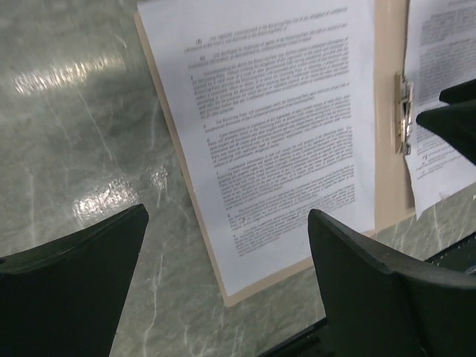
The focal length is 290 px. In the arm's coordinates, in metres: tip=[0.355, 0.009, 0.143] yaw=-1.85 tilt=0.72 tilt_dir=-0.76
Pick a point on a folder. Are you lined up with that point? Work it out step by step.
Folder: at (394, 120)
Spot straight below the gripper: (178, 165)
Error right in the picture ≈ 0.263 m
Error up in the picture ≈ 0.037 m
Picture right, in the arm's axes = (cos(yaw), sin(yaw)) = (cos(-1.85), sin(-1.85)) = (-0.276, -0.961)
Picture up, in the arm's axes = (-sin(yaw), cos(yaw)) = (0.961, -0.276)
Move = error right * picture right + error up * picture up = 0.263 * (-0.276, -0.961) + 0.037 * (0.961, -0.276) = (-0.037, -0.263) m
Goal = tip + move = (0.355, 0.009) + (-0.037, -0.263) = (0.318, -0.254) m
Distance to move = sqrt((-0.037)^2 + (-0.263)^2) = 0.266 m
Lined up (within 0.02 m)? 0.266 >= 0.02, so no
